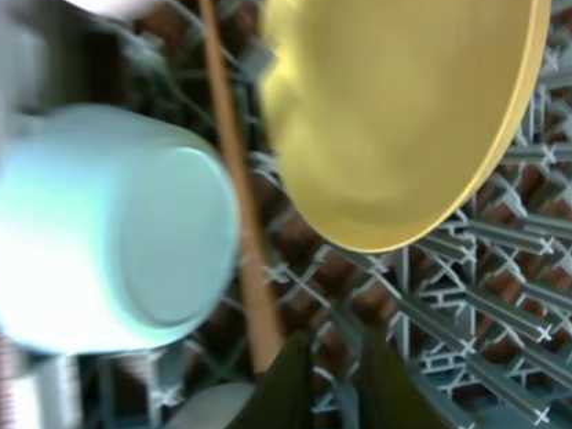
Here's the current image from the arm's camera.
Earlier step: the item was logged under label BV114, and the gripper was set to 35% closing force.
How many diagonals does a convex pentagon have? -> A convex pentagon has five diagonals.
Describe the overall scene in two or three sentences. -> A yellow dish and a pale blue, rounded piece of dishware sit on a grey mesh-like rack. A long, thin brown stick-like object lies between them, and a brownish surface shows through the gaps. Parts of the view are blurry, with a dark shape at the bottom edge.
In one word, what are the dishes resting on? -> Rack
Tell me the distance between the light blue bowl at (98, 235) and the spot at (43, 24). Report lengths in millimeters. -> approximately 116 millimetres
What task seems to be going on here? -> Dishes seem to be being placed in or taken out of a dish rack.
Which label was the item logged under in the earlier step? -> Label BV114
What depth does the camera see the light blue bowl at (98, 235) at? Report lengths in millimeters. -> approximately 171 millimetres
